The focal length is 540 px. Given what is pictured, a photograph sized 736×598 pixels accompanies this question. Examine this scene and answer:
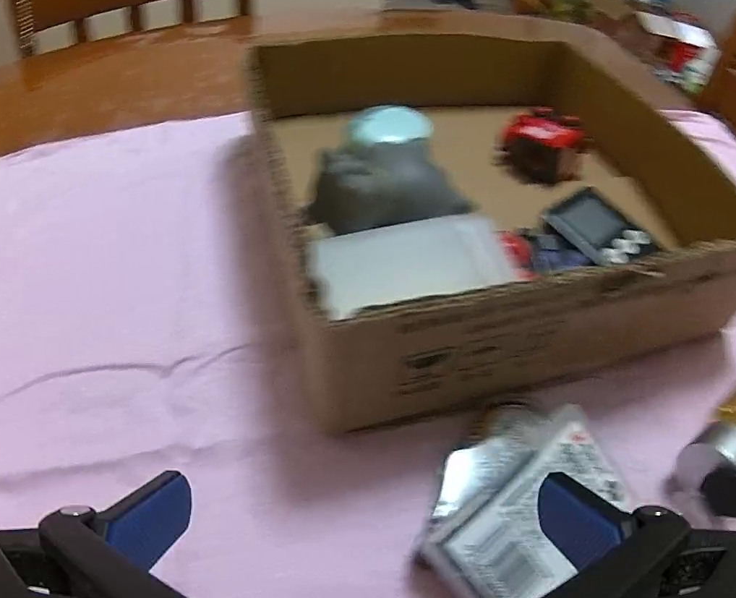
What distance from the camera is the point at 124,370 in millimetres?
228

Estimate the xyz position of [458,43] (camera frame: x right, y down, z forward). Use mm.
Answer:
(65, -188, 357)

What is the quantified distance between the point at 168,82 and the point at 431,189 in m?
0.305

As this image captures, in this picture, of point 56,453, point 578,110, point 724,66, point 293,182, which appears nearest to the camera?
point 56,453

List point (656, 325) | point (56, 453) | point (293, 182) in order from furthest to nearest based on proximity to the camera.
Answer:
point (293, 182)
point (656, 325)
point (56, 453)

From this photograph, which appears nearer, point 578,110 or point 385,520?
point 385,520

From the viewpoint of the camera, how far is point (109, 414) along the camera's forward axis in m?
0.213

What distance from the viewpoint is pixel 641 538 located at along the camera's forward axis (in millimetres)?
79

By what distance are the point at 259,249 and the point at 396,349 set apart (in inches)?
5.30

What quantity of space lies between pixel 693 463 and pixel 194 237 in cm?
27.7

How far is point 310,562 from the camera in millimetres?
180

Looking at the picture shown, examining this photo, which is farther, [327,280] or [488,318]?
[327,280]

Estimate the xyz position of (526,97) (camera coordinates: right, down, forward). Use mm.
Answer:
(129, -167, 407)

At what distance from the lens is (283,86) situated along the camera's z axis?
0.343 metres

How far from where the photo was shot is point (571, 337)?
210 mm

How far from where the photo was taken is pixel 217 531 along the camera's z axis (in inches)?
7.27

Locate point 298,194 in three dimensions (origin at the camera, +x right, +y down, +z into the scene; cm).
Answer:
(-3.9, -5.9, 30.0)

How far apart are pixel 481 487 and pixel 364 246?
0.337 ft

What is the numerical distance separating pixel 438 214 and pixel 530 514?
0.448 ft

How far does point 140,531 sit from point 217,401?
12.5cm

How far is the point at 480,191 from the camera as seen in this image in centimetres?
31.6

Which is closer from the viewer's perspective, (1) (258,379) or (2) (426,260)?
(2) (426,260)

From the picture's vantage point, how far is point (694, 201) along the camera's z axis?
284 mm
